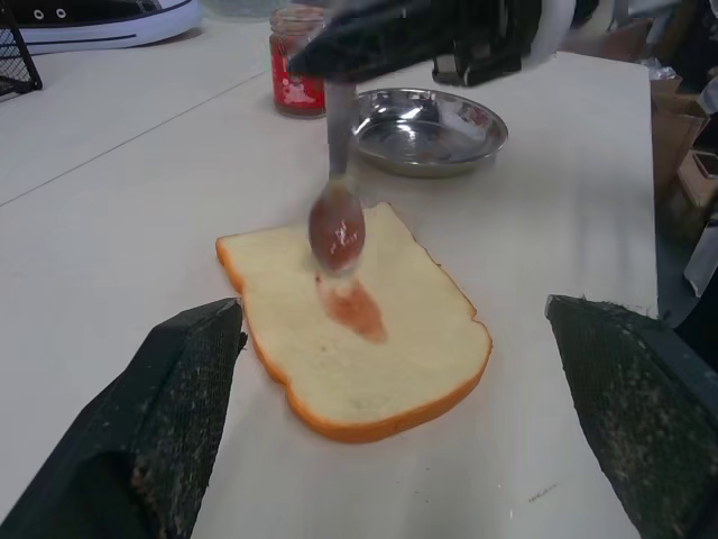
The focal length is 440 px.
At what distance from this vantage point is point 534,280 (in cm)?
25.3

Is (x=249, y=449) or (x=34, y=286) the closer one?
(x=249, y=449)

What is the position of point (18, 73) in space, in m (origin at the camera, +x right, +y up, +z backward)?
(-0.338, 0.200, -0.437)

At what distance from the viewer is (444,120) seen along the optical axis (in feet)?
1.263

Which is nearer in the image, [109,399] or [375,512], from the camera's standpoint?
[109,399]

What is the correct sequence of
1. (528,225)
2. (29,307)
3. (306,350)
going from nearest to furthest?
(306,350), (29,307), (528,225)

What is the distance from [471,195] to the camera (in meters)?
0.317

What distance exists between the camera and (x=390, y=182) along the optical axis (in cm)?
32.5

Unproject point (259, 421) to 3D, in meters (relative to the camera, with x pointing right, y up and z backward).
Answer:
(-0.040, -0.060, -0.180)

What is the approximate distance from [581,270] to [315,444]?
186 mm

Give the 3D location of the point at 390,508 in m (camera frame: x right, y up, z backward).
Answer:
(0.011, -0.083, -0.158)

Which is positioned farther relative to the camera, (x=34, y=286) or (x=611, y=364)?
(x=34, y=286)

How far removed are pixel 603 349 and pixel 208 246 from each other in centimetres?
22.5

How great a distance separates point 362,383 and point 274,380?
3.9 cm

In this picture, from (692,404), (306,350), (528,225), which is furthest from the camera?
(528,225)

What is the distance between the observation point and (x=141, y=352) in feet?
0.236

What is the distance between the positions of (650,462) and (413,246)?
0.189 m

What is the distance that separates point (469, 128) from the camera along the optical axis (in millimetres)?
371

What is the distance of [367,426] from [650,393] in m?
0.115

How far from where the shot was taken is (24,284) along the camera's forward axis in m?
0.232

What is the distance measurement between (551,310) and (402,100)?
1.091 feet

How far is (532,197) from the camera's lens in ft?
1.050

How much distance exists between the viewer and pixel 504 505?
16.0cm
